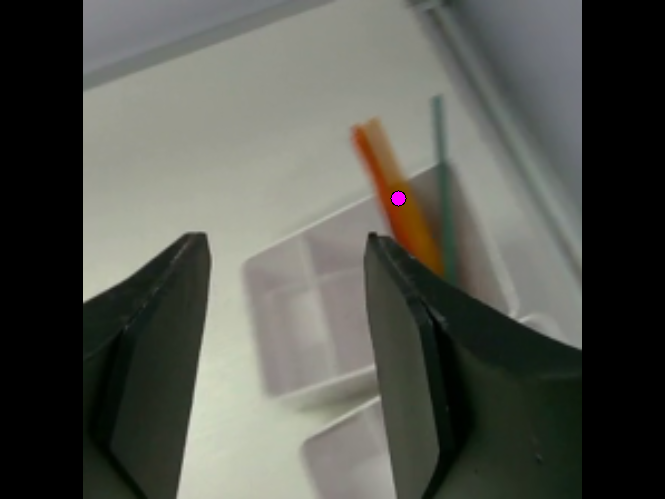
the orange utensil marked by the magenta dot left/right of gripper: right
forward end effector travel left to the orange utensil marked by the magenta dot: 126 millimetres
